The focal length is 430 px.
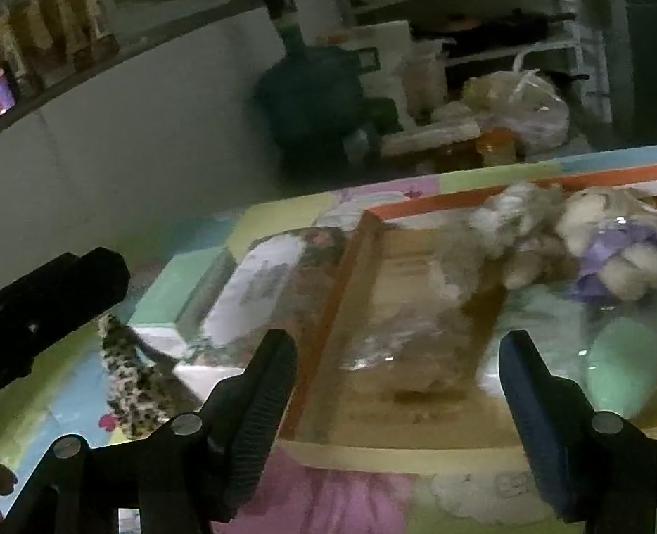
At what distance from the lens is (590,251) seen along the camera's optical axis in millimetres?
204

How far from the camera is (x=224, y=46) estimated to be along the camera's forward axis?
3.017ft

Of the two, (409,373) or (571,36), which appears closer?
(409,373)

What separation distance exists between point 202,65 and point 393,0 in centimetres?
119.0

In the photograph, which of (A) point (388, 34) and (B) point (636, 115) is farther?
(B) point (636, 115)

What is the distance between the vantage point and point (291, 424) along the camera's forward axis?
233 mm

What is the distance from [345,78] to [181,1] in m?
0.491

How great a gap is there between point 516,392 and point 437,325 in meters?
0.140

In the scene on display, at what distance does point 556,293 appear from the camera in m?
0.224

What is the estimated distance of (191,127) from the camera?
0.819 m

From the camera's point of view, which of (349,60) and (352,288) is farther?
(349,60)

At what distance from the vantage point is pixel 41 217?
0.509m

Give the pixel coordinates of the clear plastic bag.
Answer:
[410,349]

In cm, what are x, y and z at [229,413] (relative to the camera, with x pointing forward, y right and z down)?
(8.7, -2.2, 3.1)

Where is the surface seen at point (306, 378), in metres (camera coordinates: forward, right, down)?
(0.254, -0.014, 0.067)

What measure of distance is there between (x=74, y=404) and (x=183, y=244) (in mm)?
258

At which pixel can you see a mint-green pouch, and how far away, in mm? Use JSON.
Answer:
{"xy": [621, 363], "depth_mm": 165}

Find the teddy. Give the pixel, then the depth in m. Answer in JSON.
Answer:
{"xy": [614, 250], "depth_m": 0.193}

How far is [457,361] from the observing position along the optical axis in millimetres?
250

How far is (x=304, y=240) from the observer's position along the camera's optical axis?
0.323 m
